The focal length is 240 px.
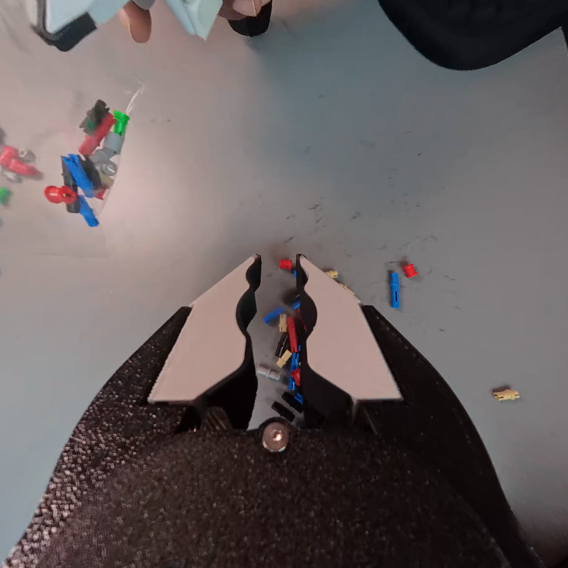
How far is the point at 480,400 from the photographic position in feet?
0.509

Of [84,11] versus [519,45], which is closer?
[84,11]

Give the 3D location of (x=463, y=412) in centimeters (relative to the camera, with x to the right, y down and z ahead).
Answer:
(4.5, 3.3, 6.0)

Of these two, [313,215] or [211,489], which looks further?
[313,215]

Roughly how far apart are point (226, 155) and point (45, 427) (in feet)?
0.754

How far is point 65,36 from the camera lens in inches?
3.19

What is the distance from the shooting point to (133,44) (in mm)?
193

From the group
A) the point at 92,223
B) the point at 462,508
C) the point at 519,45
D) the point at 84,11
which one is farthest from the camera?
the point at 519,45

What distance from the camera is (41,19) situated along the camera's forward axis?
0.253 ft

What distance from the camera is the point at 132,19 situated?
0.115m

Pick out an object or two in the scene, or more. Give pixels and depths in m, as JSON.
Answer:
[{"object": "red bush", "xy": [409, 271], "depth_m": 0.161}, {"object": "tan pin", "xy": [505, 394], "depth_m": 0.150}, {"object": "blue pin", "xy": [395, 290], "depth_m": 0.160}, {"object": "grey table", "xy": [337, 153], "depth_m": 0.178}]

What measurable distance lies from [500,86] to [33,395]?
40.4cm

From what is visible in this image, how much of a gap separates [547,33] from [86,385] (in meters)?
0.425

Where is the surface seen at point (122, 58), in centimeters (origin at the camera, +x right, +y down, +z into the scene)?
(-13.0, -18.2, 19.2)

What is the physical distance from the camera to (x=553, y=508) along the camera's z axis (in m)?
0.146

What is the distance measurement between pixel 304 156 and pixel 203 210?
0.085m

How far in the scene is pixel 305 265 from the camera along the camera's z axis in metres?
0.124

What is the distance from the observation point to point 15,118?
189 millimetres
